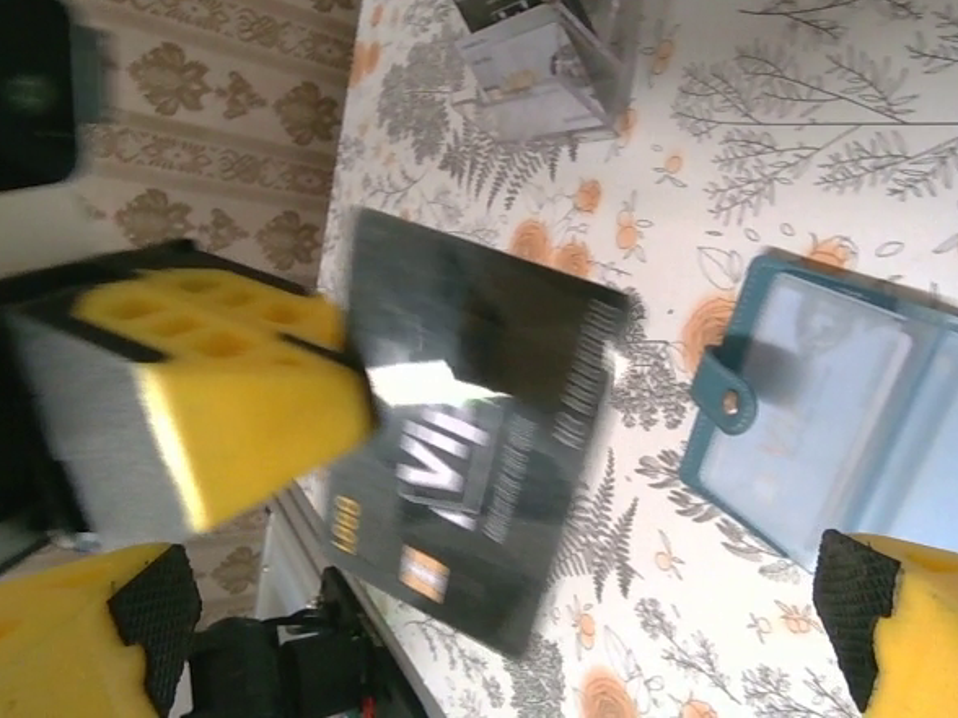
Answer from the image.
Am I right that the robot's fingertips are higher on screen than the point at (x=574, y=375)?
No.

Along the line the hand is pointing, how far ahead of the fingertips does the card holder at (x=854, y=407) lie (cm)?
Measured along the approach axis, the fingertips are short of the card holder at (x=854, y=407) by 11.5 cm.

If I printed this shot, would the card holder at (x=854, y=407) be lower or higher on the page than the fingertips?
In the shot, the card holder at (x=854, y=407) appears higher than the fingertips.

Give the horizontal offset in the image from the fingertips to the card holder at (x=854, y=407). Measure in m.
The lateral move that lines the hand up with the card holder at (x=854, y=407) is 0.123 m right.

